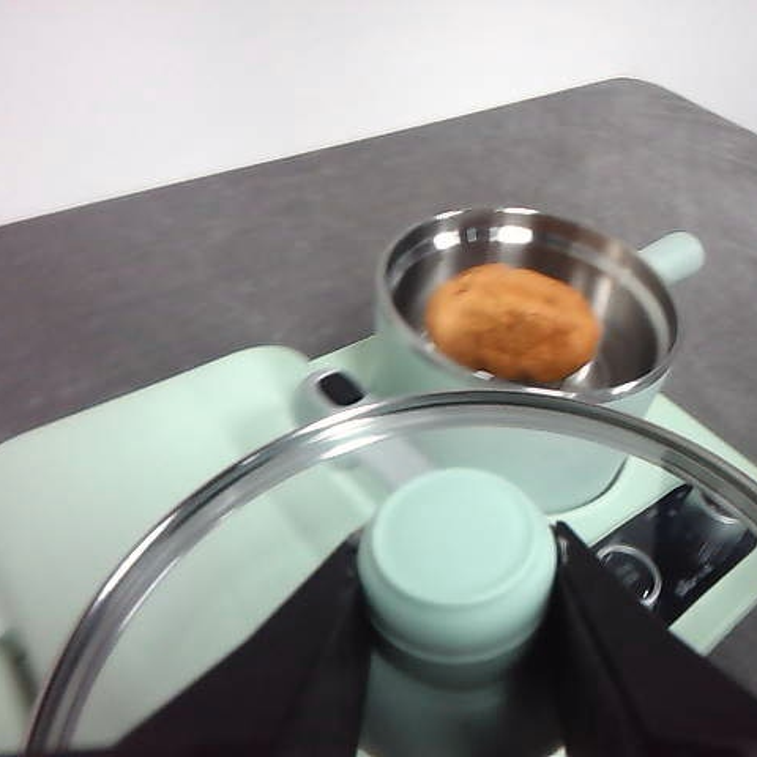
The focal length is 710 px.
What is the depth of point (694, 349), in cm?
58.6
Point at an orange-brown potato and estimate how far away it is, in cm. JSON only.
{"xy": [518, 324], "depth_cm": 36.5}
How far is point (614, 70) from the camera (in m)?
1.004
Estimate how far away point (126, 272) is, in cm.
55.7
